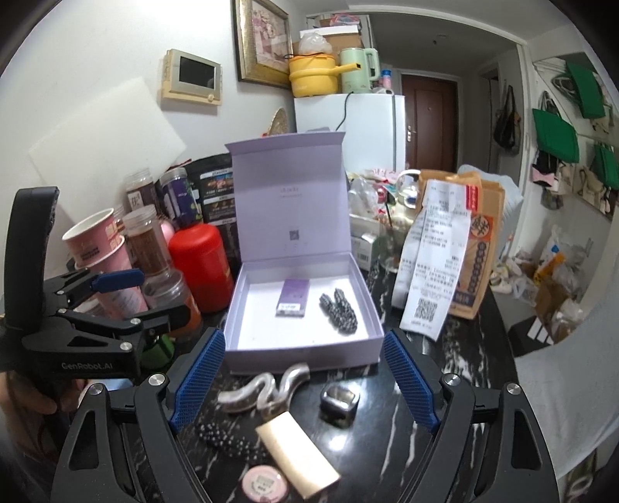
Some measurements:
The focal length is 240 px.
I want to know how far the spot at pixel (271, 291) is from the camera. 47.6 centimetres
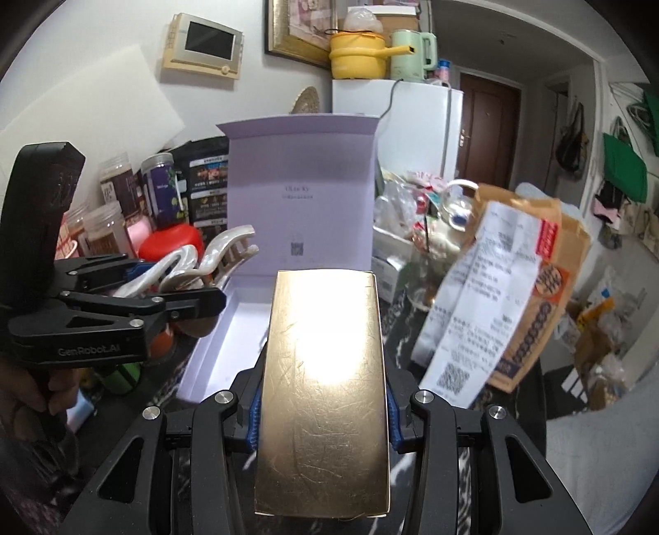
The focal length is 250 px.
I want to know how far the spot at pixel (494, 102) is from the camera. 221.9 centimetres
